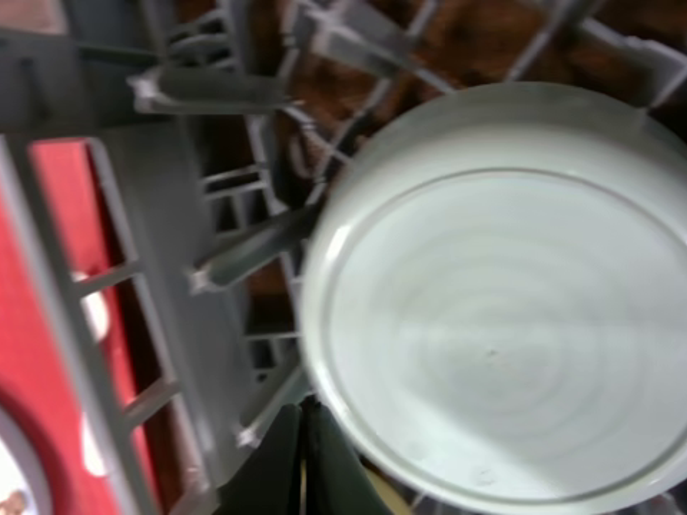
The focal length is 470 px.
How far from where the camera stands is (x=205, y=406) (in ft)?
0.650

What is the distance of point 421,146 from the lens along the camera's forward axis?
4.10 inches

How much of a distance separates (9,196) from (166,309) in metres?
0.071

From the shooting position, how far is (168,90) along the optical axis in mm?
119

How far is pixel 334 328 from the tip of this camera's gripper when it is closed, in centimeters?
3.1

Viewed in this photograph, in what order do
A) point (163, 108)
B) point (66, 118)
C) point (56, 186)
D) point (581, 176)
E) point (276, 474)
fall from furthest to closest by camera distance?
point (56, 186) → point (66, 118) → point (163, 108) → point (581, 176) → point (276, 474)

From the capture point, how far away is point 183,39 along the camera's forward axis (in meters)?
0.194

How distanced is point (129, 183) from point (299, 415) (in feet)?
0.425

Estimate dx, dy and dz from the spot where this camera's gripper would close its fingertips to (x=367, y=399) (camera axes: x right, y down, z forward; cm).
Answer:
(1.4, 0.3, 2.8)

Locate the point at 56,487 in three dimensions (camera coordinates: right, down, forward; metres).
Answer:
(-0.225, 0.180, 0.343)

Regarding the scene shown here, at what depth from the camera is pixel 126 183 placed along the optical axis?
6.77 inches

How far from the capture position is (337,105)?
0.633ft

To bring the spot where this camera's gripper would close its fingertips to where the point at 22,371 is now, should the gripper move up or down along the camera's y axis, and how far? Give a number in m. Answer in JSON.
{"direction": "down", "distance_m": 0.048}

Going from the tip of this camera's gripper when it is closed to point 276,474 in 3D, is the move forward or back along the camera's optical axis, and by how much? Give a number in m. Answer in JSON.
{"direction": "back", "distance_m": 0.030}

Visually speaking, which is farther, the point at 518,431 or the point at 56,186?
the point at 56,186

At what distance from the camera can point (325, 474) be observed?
0.064m

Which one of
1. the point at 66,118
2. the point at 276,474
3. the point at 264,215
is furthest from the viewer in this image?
the point at 264,215

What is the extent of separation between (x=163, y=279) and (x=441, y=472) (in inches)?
4.96

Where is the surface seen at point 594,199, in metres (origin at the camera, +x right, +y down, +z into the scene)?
(0.048, -0.011, 0.094)

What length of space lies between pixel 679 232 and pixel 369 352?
6.8 centimetres

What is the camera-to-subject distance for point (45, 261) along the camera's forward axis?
0.456ft

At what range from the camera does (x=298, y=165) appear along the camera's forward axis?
206 mm

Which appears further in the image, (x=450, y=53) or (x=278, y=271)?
(x=278, y=271)

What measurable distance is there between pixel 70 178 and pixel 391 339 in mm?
227

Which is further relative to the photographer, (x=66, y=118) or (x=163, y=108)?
(x=66, y=118)

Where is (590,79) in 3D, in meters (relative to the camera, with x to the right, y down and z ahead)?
(0.084, -0.061, 0.166)

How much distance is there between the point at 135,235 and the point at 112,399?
6.1 centimetres
